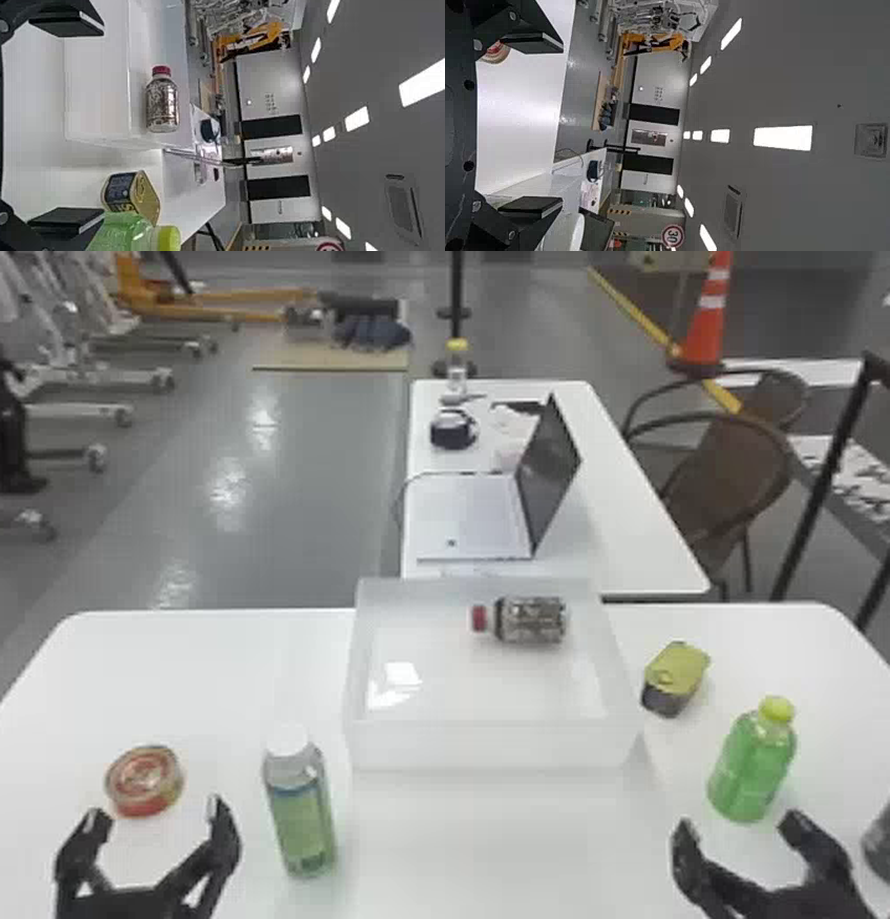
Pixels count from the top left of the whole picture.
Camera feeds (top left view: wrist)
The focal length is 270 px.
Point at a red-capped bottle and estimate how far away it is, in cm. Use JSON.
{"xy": [164, 102], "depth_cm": 50.7}
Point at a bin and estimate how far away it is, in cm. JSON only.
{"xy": [97, 87], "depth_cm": 32.4}
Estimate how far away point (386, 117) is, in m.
3.503
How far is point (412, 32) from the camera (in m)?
2.897
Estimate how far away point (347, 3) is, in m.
4.542
